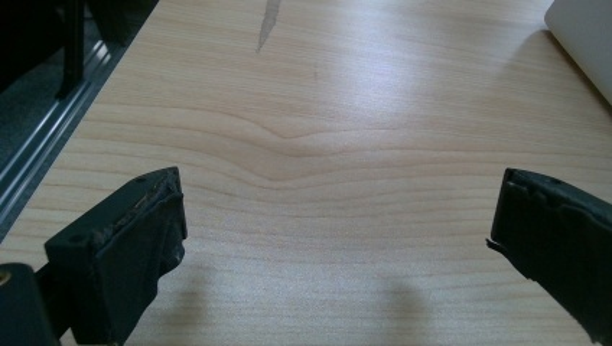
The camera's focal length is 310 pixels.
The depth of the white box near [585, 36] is 0.210m.
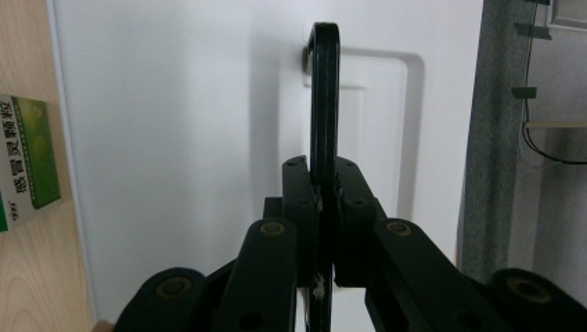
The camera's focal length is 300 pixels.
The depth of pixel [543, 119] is 1.312m.
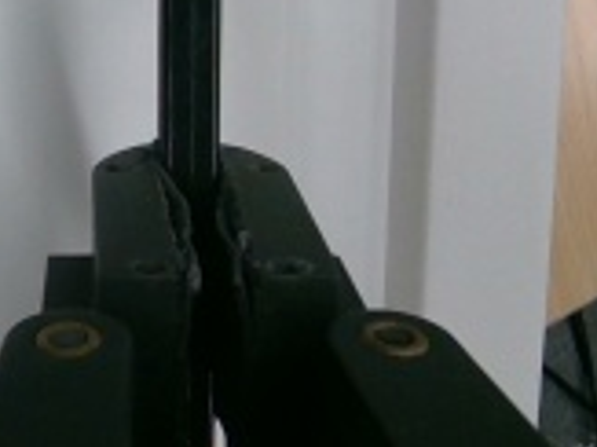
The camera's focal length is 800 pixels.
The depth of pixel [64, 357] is 0.068m.
